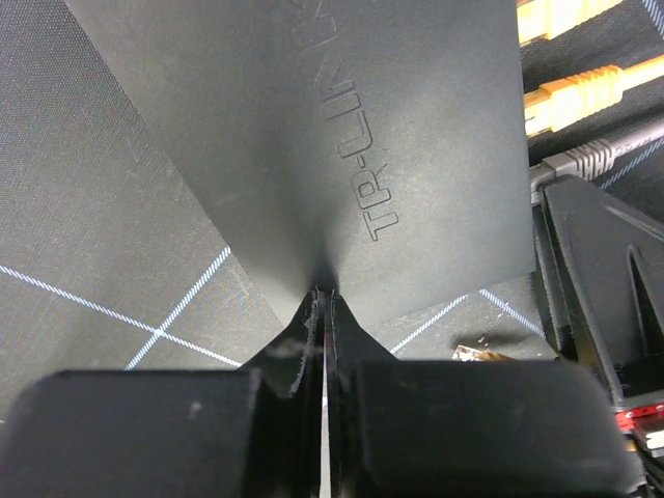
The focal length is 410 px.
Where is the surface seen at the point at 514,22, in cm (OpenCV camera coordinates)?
(4.7, -5.9, 10.4)

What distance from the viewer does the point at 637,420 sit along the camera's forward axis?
0.454ft

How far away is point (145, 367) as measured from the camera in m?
0.205

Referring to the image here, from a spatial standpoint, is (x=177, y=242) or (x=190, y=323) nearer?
(x=177, y=242)

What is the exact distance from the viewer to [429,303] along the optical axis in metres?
0.166

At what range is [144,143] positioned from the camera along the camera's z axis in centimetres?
13.7

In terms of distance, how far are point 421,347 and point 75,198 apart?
0.568ft

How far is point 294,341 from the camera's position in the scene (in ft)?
0.313

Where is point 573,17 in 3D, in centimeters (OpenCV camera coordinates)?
(6.7, -6.5, 11.2)

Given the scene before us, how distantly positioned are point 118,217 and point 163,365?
0.290ft

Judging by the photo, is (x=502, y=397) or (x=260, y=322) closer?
(x=502, y=397)

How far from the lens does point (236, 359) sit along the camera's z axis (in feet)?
0.685

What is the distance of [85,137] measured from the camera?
0.439 feet

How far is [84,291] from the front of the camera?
172 mm

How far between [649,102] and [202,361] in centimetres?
22.1

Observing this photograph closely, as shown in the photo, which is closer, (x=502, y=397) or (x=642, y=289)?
(x=502, y=397)

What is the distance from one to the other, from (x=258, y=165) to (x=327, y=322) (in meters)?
0.051

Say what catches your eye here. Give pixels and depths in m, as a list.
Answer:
- grey plug [578, 158]: 0.154 m
